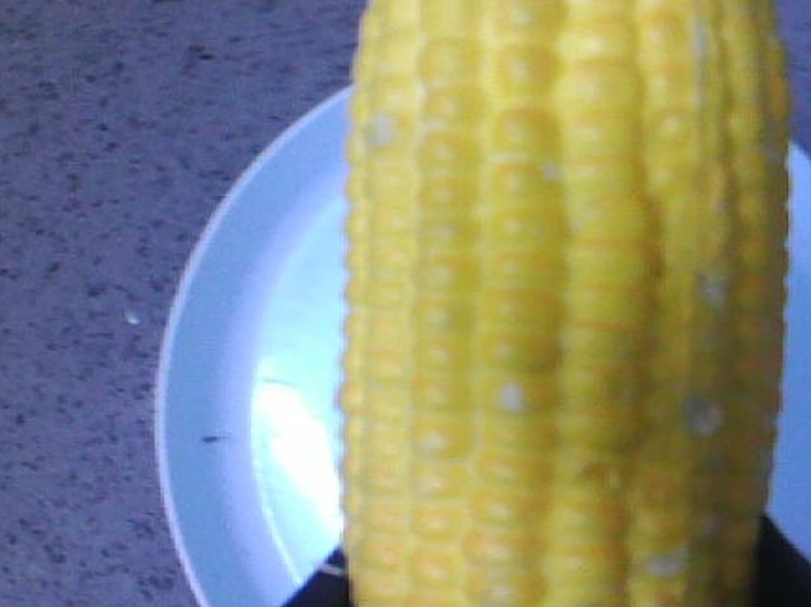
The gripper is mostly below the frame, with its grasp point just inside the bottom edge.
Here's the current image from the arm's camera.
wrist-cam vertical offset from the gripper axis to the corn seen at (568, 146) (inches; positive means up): 2.3
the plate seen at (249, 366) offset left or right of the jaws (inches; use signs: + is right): -3.2
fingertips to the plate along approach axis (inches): 5.0
